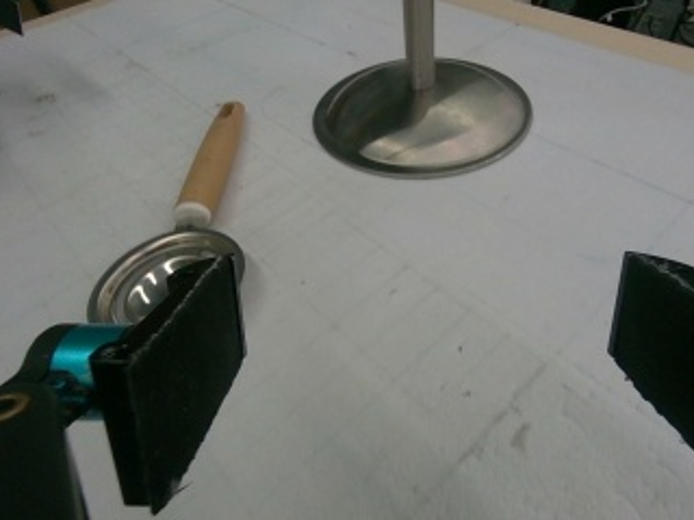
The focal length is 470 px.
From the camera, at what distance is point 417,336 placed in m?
0.20

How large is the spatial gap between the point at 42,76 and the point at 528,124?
0.42 meters

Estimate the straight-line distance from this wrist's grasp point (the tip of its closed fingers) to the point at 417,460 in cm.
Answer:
8.4

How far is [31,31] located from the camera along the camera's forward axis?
51.4cm

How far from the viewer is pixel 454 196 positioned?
10.07 inches

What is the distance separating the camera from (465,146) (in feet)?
0.91

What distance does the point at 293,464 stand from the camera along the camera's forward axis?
171 millimetres

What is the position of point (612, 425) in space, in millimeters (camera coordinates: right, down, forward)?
(95, 59, 162)

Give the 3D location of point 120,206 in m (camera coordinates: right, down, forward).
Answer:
(-0.135, -0.032, 0.289)

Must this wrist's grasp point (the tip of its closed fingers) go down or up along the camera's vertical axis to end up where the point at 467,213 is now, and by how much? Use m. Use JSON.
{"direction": "up", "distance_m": 0.031}

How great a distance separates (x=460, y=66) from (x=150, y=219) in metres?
0.24

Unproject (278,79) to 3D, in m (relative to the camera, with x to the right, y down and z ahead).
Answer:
(-0.053, -0.143, 0.376)

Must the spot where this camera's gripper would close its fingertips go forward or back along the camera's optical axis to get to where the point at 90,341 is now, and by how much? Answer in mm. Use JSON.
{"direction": "back", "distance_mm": 36}

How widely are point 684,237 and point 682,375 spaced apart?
6.81 inches

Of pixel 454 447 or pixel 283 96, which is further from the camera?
pixel 283 96

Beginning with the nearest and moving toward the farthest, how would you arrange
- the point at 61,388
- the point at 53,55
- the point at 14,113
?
the point at 61,388 → the point at 14,113 → the point at 53,55

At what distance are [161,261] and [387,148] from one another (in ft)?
0.47

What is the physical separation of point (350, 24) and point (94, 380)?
43.5 cm

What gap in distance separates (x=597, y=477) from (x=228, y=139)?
263 millimetres

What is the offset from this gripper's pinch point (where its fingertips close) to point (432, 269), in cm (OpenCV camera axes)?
(2.5, -0.2, 11.1)

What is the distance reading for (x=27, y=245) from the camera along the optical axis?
277 millimetres

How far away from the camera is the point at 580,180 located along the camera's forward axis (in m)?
0.25

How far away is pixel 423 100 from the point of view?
1.004 ft

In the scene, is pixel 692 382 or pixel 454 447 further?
pixel 454 447

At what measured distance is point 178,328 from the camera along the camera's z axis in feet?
0.25

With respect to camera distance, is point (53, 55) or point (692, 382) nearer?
point (692, 382)

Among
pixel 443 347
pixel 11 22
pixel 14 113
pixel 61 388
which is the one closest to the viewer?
pixel 61 388
